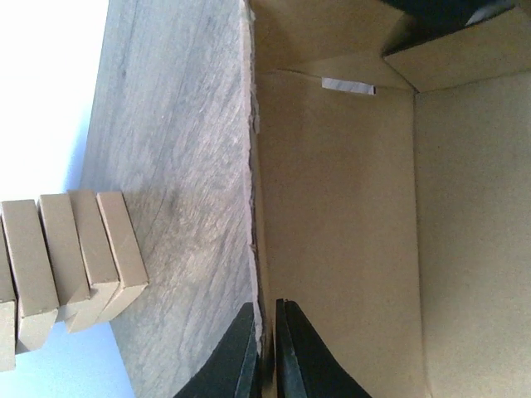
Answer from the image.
the box @ column 26, row 248 forward offset from the gripper tips along the approach axis:
218 millimeters
TCP lateral offset to the box @ column 26, row 248:
left 259 millimeters
